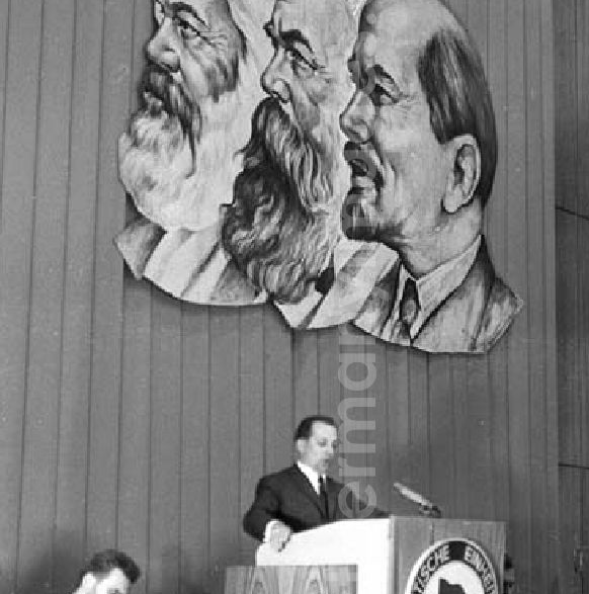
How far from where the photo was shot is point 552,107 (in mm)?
9053

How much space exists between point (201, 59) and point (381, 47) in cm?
135

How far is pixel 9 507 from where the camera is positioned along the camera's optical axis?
571 cm

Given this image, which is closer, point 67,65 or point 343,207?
point 67,65

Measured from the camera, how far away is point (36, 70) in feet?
20.0

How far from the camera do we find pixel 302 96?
23.8ft

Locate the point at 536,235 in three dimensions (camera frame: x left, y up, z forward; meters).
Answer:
(-1.45, 0.37, 8.78)

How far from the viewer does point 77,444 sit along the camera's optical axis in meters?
6.02

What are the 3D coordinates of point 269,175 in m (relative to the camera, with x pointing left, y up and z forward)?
(0.12, 0.58, 7.03)

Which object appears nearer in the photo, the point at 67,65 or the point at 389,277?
the point at 67,65

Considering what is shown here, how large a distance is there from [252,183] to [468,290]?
5.75 ft

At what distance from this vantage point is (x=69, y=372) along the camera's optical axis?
6.05 metres

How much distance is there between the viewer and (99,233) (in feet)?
20.6

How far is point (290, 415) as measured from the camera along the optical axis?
22.9ft

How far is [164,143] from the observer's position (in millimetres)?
6549

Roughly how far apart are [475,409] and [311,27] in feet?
7.49

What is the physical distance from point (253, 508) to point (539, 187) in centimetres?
427

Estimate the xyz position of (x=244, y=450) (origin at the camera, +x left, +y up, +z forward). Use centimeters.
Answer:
(23, -70, 673)

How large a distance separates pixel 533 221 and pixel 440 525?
472 cm

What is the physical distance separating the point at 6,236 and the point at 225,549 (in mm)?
1734

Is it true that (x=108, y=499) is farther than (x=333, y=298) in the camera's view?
No
